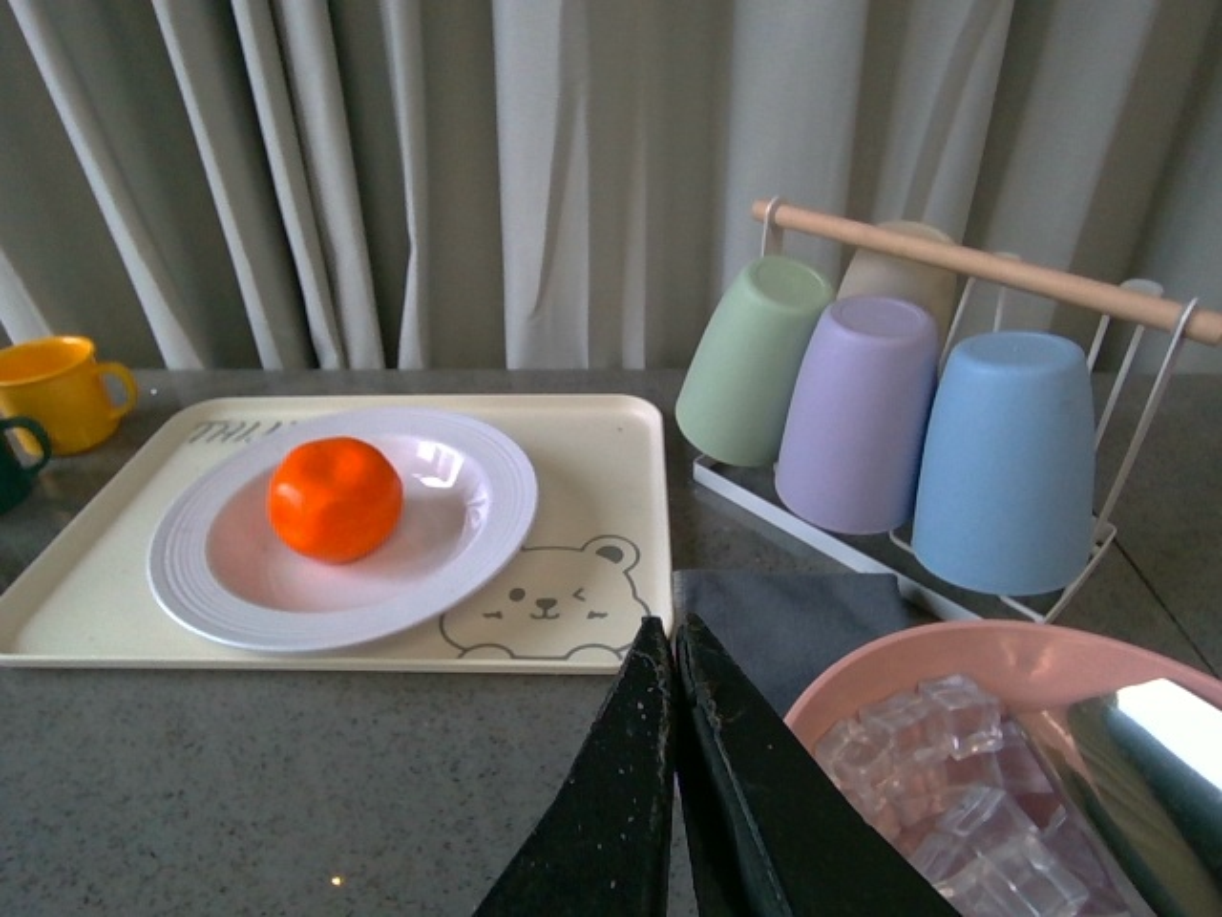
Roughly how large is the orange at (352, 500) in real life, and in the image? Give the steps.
Physical size ≈ 7.4 cm
Edge pixels: (268, 500), (401, 500)
Size in the image = 401 - 268 = 133 px
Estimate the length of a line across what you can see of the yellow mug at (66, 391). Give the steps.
Physical size ≈ 9.7 cm
Edge pixels: (10, 347), (114, 429)
Size in the image = √((114 - 10)² + (429 - 347)²) = 132 px
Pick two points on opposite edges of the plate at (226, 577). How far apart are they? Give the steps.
Physical size ≈ 22.1 cm
Edge pixels: (152, 588), (533, 470)
Size in the image = √((533 - 152)² + (588 - 470)²) = 399 px
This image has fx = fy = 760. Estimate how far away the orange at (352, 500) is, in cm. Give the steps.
Distance from the camera = focal length · physical size / size in the image = 760 · 7.4 / 133 = 42.3 cm
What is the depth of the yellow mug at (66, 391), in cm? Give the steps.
Distance from the camera = focal length · physical size / size in the image = 760 · 9.7 / 132 = 55.8 cm
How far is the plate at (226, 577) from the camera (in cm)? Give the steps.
Distance from the camera = focal length · physical size / size in the image = 760 · 22.1 / 399 = 42.1 cm
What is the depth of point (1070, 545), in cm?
33.8
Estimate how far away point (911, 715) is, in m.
0.273
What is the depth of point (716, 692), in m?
0.082
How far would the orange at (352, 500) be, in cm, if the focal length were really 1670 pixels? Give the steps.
Distance from the camera = focal length · physical size / size in the image = 1670 · 7.4 / 133 = 92.9 cm
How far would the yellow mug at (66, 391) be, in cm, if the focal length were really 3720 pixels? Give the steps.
Distance from the camera = focal length · physical size / size in the image = 3720 · 9.7 / 132 = 273.4 cm
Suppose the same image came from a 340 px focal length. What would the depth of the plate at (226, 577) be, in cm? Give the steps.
Distance from the camera = focal length · physical size / size in the image = 340 · 22.1 / 399 = 18.8 cm
